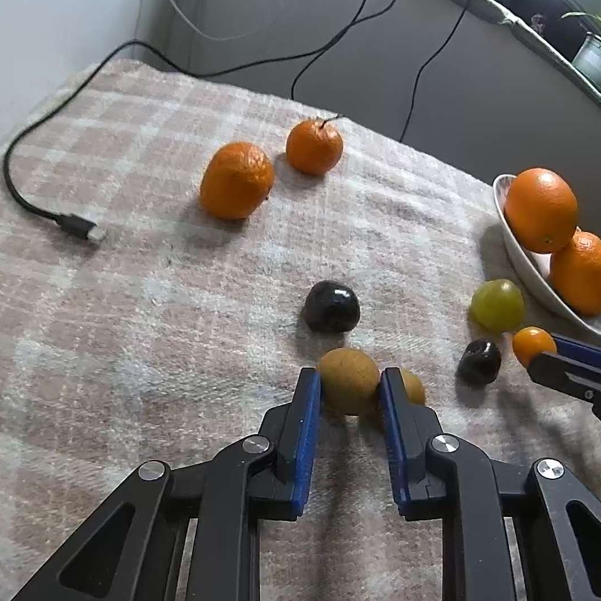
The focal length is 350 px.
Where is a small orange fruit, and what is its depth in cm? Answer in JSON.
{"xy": [239, 175], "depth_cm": 15.0}
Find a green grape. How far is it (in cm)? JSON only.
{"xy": [496, 304], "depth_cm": 19.3}
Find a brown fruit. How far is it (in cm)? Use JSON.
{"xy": [349, 373], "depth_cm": 12.0}
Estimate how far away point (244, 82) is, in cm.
46.4
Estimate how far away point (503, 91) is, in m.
0.49
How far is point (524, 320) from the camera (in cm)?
23.5
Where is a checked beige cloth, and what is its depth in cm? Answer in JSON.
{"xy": [61, 363], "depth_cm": 9.3}
